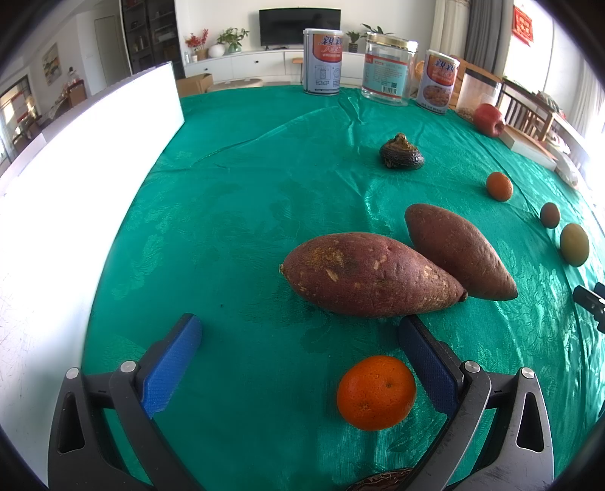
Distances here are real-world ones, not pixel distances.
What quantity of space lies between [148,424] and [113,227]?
160 millimetres

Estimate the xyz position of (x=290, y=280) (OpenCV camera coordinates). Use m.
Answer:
(-0.004, 0.013, 0.102)

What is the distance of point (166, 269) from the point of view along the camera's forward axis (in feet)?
0.423

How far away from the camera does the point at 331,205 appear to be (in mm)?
161

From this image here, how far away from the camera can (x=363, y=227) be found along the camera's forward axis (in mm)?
149

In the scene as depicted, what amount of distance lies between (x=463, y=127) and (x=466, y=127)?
1.8cm

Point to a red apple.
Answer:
[489, 120]

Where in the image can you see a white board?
[76, 181]

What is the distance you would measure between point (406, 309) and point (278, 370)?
6.4 centimetres

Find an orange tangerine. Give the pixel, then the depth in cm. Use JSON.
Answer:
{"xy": [376, 393], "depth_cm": 7.1}

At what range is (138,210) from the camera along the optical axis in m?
0.162

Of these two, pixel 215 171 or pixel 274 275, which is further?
pixel 215 171

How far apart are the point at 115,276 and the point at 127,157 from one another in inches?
4.08

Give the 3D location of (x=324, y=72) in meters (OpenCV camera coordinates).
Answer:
(0.038, -0.281, 0.288)

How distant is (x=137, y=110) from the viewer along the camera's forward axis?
5.79 inches

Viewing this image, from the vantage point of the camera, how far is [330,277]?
9.2 centimetres

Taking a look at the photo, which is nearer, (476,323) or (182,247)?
(476,323)

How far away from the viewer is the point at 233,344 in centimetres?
10.5

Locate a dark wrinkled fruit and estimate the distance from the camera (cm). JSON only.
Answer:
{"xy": [401, 152], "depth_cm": 17.5}

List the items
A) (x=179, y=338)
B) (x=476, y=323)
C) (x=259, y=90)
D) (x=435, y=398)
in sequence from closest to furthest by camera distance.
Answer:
1. (x=435, y=398)
2. (x=179, y=338)
3. (x=476, y=323)
4. (x=259, y=90)

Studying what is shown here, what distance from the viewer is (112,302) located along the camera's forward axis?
0.113 metres
